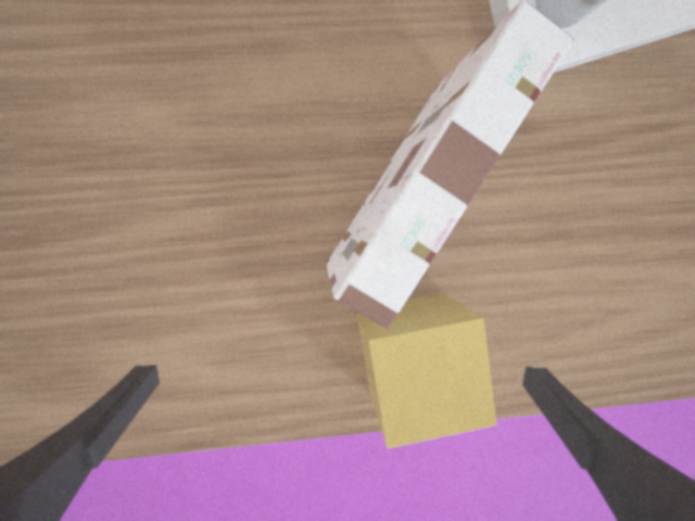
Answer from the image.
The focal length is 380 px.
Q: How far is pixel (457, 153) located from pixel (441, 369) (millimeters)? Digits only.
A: 78
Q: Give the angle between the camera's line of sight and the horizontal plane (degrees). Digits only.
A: 81
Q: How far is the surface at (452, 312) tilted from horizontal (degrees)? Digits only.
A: 90
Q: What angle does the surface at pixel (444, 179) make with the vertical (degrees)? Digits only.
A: 90
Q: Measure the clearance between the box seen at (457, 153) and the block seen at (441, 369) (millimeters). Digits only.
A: 12
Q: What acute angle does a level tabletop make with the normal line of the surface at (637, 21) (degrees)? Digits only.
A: 90
